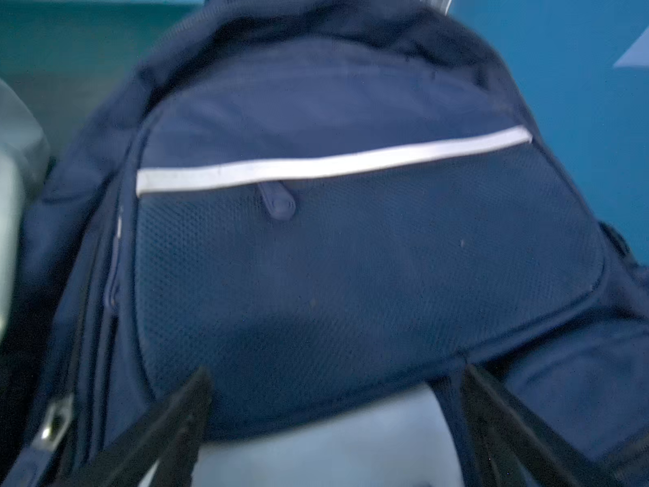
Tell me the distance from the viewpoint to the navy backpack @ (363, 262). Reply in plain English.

I'd say 12.4 centimeters.

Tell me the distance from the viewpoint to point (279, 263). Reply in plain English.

I'd say 11.7 centimeters.

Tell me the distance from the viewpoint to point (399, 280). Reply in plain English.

I'd say 12.4 centimeters.

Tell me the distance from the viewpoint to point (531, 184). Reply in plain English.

I'd say 16.1 centimeters.

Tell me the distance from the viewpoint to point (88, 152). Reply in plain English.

I'd say 13.4 centimeters.

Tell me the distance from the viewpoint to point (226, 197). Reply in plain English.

I'd say 12.3 centimeters.

